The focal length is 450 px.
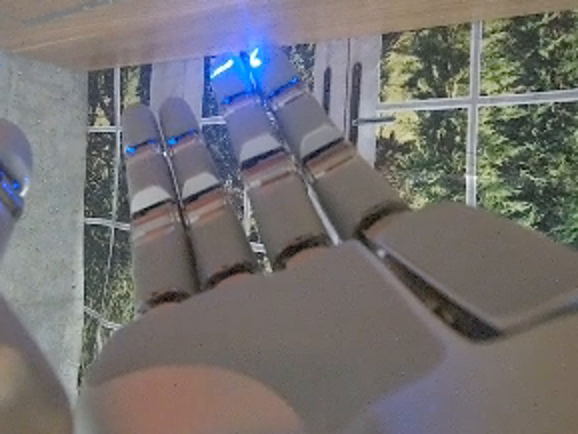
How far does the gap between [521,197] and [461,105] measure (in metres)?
0.12

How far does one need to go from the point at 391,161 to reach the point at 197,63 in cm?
40.2

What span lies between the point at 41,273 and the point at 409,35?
0.85 m

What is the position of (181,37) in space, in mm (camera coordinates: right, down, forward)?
(-172, -261, 669)

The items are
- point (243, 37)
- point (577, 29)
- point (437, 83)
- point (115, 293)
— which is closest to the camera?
point (577, 29)

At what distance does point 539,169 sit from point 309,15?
0.31 metres

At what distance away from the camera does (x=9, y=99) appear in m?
0.83

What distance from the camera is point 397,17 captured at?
0.56 meters

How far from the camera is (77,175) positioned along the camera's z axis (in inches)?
38.64

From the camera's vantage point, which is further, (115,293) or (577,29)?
(115,293)

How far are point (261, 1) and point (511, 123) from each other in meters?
0.31

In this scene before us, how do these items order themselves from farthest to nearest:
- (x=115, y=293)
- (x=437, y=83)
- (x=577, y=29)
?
(x=115, y=293) > (x=437, y=83) > (x=577, y=29)

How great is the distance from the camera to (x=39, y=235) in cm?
92.3

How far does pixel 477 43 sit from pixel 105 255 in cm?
79.7

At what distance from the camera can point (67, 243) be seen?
98.2 centimetres

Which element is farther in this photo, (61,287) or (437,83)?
(61,287)

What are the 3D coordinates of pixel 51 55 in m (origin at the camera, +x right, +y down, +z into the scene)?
(-0.481, -0.299, 0.818)

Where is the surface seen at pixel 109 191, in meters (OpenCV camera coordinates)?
(-0.406, -0.053, 0.951)

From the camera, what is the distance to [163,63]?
2.765 ft

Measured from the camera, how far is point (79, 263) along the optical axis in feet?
3.32

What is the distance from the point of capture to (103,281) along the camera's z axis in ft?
3.16

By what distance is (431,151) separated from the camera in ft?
1.93
